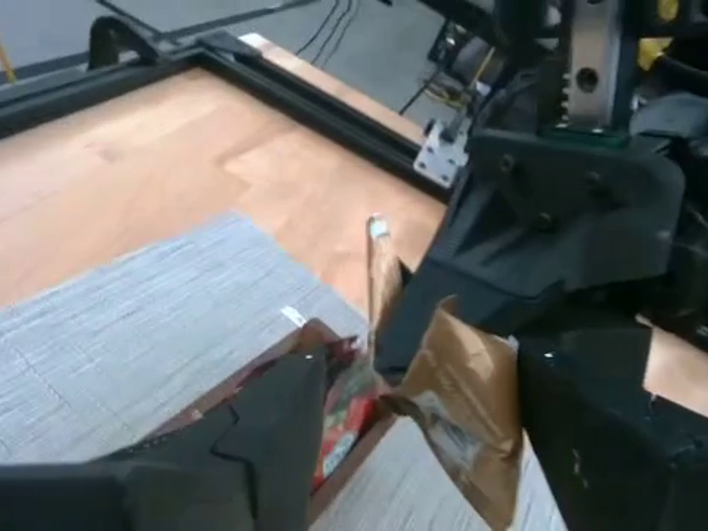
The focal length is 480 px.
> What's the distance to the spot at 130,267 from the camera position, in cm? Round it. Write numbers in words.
thirty-three centimetres
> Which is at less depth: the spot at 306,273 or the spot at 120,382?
the spot at 120,382
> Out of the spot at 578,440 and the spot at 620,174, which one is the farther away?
the spot at 620,174
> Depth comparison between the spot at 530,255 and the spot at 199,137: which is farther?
the spot at 199,137
